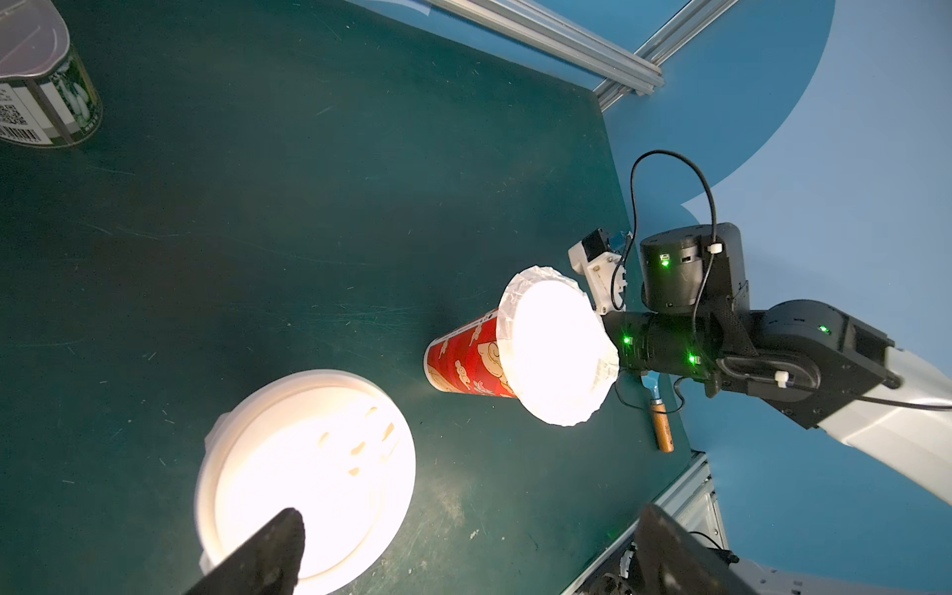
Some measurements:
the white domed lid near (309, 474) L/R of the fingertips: left
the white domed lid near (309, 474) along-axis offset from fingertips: 0.04 m
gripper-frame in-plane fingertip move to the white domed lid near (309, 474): left: 0.07 m; down: 0.03 m
